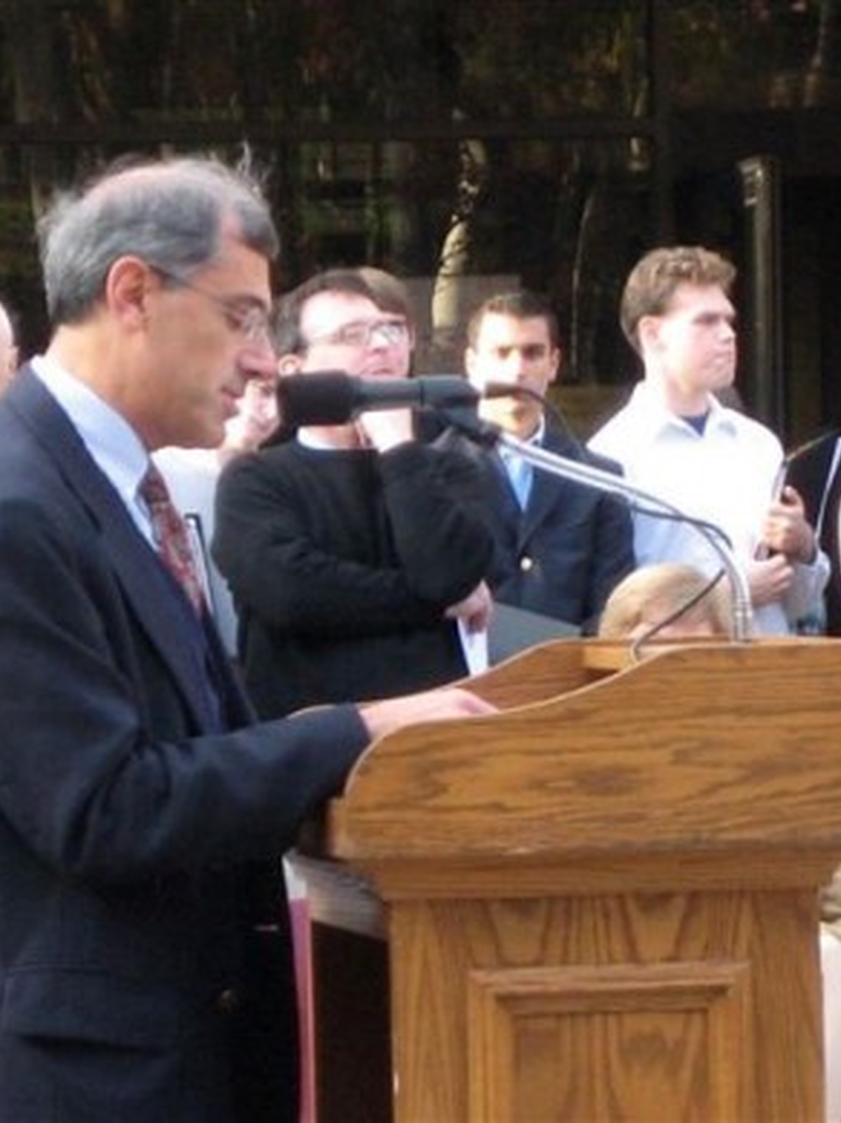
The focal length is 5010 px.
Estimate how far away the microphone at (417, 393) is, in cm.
607.3
